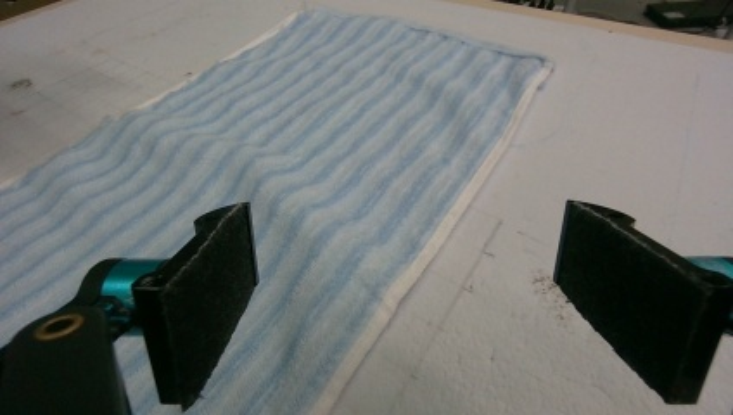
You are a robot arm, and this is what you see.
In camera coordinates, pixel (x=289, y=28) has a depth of 38.4 centimeters.
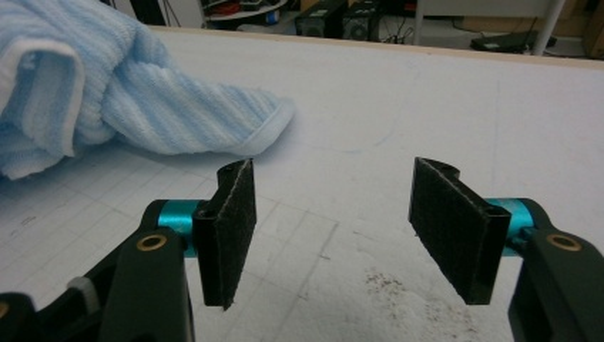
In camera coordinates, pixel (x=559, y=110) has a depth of 23.7 centimeters.
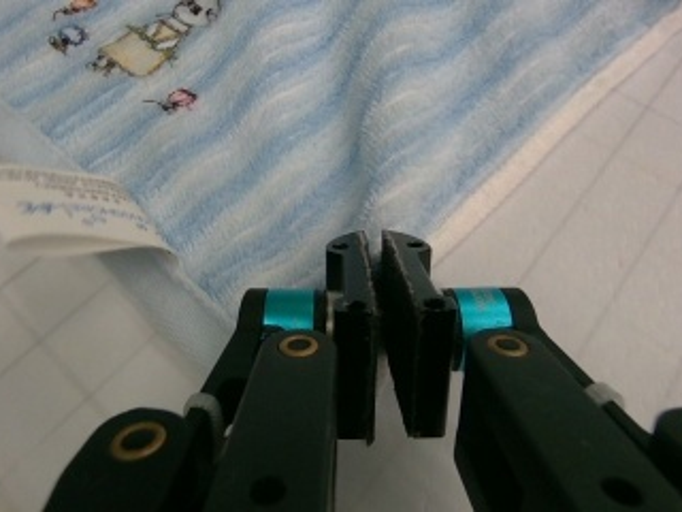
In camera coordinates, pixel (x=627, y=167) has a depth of 13.6 centimeters.
